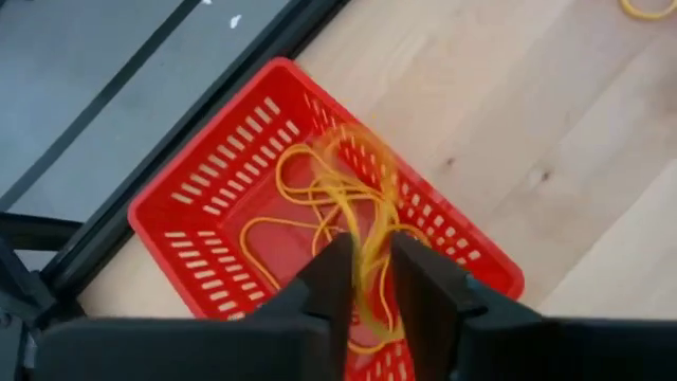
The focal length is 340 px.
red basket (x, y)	[212, 201]
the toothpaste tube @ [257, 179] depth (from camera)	not visible
